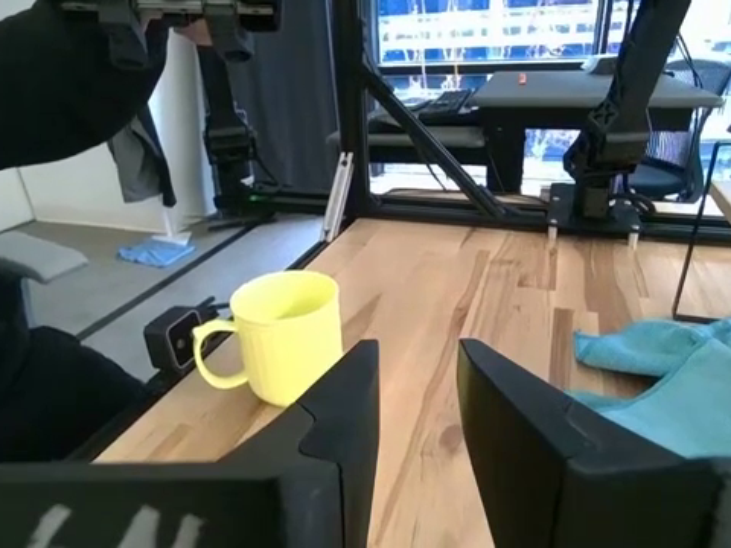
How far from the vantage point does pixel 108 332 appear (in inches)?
83.09

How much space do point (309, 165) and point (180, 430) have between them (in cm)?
284.7

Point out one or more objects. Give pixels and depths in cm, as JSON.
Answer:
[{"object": "mug", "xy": [285, 335], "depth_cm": 36.8}]

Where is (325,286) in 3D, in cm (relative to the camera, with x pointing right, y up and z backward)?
(-3.3, -1.1, -41.4)

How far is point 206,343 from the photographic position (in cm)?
49.3

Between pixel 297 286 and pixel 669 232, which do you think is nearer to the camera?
pixel 297 286

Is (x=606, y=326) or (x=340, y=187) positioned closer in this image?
(x=606, y=326)

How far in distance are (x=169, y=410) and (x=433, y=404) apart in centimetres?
22.0

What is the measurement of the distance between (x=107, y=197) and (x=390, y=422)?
3.150 m

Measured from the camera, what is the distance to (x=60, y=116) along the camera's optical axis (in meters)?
0.450

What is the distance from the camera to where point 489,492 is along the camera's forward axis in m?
0.084

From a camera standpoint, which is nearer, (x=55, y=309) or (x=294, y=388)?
(x=294, y=388)

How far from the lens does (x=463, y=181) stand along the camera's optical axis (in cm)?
74.8

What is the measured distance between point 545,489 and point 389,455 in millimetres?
313

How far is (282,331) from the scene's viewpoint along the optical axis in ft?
1.199

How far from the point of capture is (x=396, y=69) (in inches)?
134.31

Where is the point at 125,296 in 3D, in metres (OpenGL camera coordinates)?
(-1.142, -0.105, -2.385)

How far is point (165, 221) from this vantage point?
9.778ft
